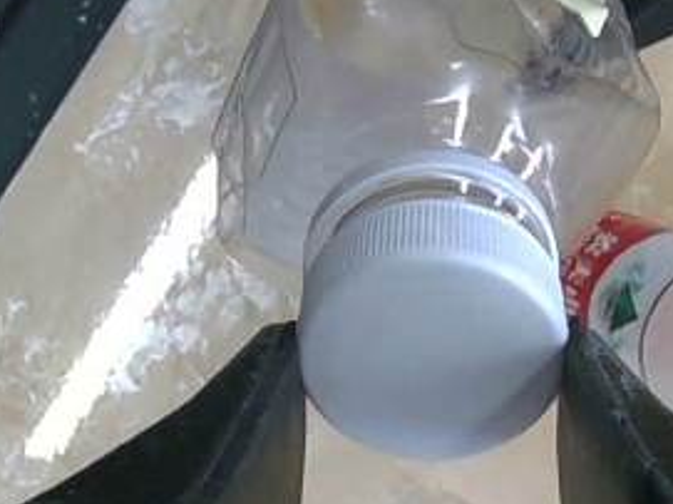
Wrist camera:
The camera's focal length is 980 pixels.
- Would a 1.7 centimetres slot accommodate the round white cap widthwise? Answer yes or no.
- no
